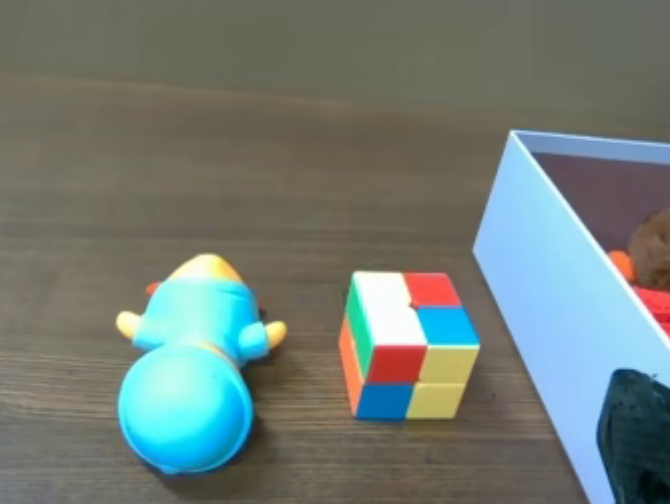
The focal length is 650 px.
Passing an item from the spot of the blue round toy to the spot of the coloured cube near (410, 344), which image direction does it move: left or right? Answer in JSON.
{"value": "right"}
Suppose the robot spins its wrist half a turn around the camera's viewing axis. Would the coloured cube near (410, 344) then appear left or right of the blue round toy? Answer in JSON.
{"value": "left"}
